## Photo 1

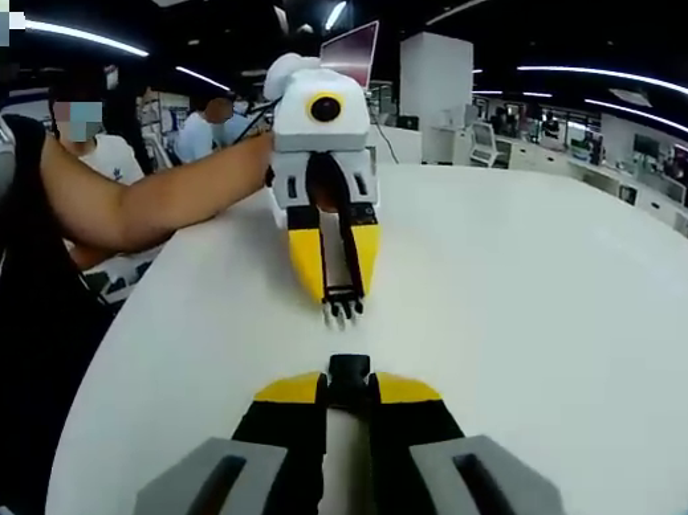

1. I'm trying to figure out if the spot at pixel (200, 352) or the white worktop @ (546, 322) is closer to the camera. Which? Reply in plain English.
Closer: the spot at pixel (200, 352)
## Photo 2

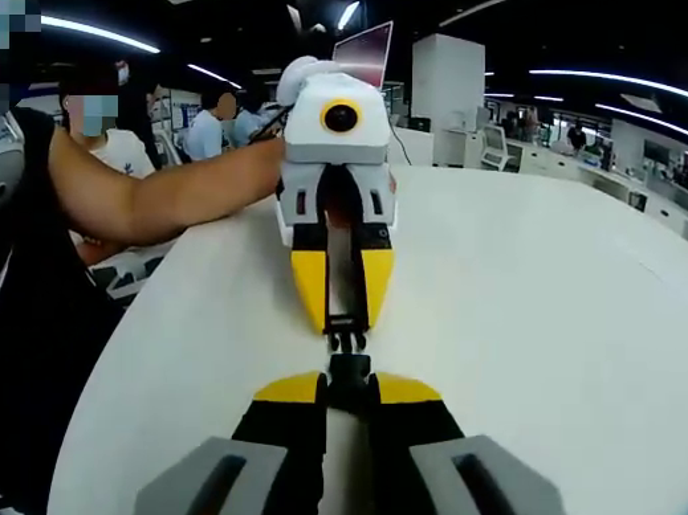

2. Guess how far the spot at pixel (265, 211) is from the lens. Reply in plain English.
It's 0.357 m away.
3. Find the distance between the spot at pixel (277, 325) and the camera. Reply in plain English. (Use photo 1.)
About 0.172 m.
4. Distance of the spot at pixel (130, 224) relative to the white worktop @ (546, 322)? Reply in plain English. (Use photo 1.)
They're about 0.453 m apart.
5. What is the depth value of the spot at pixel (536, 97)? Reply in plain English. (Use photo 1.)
3.818 m, roughly.
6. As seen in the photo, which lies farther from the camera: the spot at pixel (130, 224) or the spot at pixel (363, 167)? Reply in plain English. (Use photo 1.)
The spot at pixel (130, 224) sits farther back.
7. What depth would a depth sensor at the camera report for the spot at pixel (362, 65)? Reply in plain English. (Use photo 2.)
The depth is 0.729 m.
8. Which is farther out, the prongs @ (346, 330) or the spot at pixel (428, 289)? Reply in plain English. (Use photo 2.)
That would be the spot at pixel (428, 289).
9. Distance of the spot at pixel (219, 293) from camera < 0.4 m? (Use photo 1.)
yep
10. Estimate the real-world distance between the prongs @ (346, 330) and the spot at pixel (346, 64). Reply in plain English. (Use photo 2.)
That's roughly 0.963 m.
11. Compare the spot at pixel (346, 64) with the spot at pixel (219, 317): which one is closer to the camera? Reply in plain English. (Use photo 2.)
The spot at pixel (219, 317) is closer.
